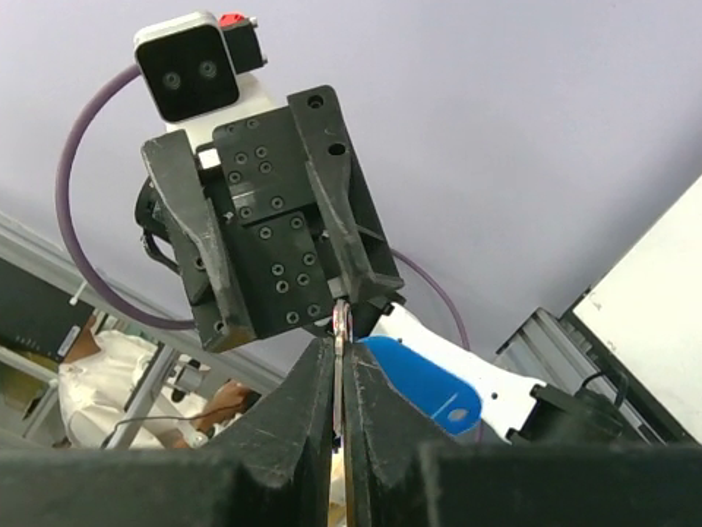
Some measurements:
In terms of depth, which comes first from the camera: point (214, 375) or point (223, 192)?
Point (223, 192).
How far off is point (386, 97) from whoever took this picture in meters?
0.677 m.
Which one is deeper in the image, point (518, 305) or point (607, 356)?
Point (518, 305).
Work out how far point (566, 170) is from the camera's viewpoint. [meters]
0.742 m.
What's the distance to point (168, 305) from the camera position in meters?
0.749 m.
